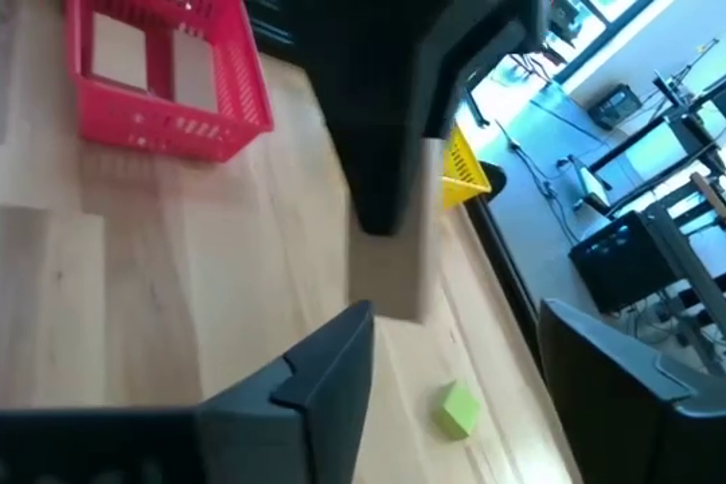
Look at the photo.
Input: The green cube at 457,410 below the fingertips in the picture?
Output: Yes.
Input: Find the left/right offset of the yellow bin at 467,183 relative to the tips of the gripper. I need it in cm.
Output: Probably 3.7cm to the right.
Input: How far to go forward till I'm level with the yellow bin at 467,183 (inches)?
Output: Looks like 13.5in.
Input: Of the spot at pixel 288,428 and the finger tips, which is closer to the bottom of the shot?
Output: The spot at pixel 288,428 is nearer the bottom of the shot than the finger tips.
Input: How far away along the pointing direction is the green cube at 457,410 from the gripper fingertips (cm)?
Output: The green cube at 457,410: 16.4cm.
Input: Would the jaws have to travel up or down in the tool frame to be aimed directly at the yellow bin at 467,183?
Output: You'd move down.
